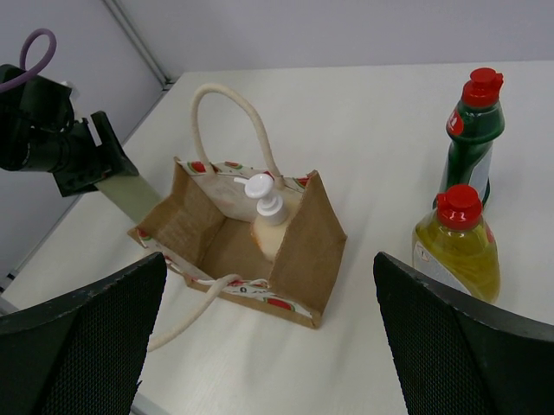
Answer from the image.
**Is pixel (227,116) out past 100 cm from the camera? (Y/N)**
N

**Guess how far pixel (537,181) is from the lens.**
I'd estimate 43.6 cm.

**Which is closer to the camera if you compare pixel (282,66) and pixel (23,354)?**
Should be pixel (23,354).

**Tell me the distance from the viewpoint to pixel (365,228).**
It's 48.1 cm away.

